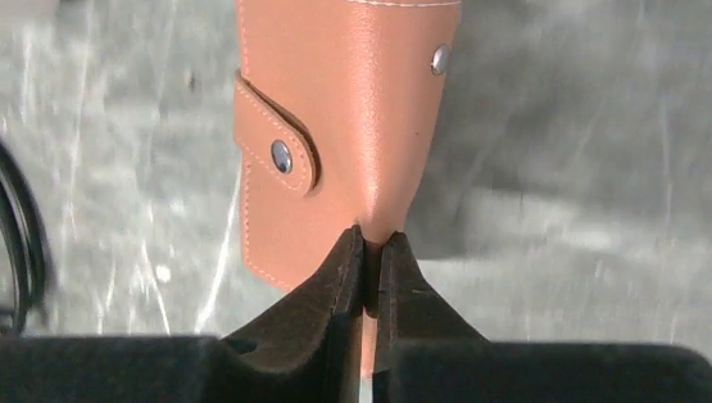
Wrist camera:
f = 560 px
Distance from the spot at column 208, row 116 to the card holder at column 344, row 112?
8.7 centimetres.

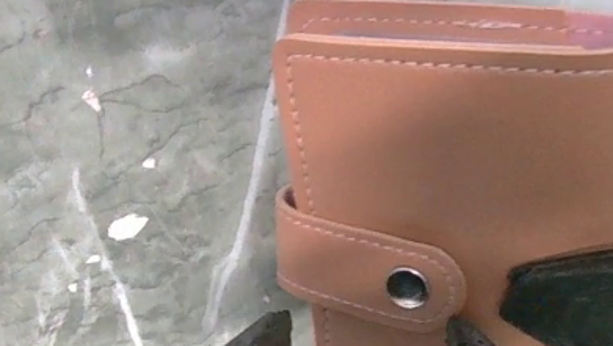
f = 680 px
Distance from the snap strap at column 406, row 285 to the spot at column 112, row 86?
7.5 centimetres.

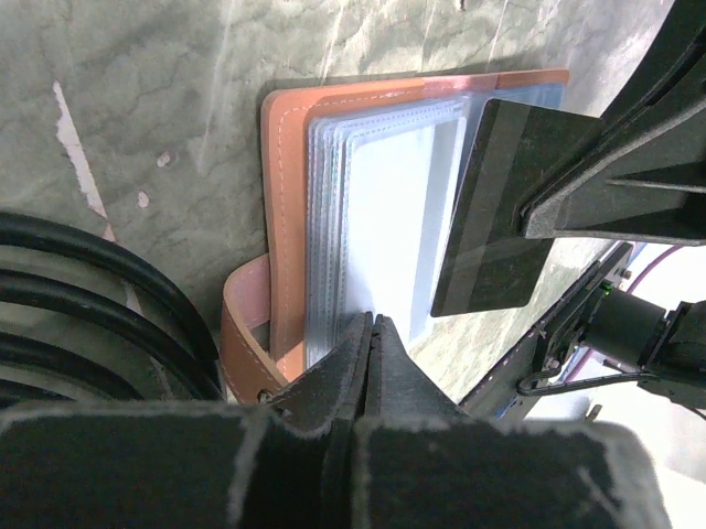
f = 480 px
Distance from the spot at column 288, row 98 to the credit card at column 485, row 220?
9.5 centimetres.

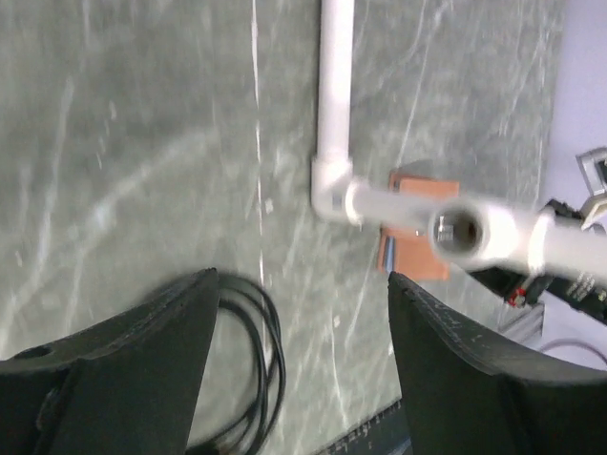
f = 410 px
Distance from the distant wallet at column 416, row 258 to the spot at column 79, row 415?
38.5 centimetres.

